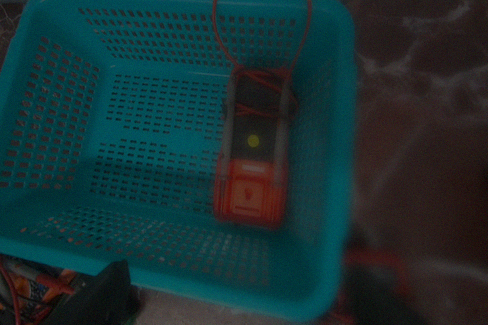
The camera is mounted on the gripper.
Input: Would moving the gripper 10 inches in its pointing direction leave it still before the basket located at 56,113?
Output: no
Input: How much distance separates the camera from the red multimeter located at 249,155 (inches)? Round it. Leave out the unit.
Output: 10
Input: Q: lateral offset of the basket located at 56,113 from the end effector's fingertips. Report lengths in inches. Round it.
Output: 9 left
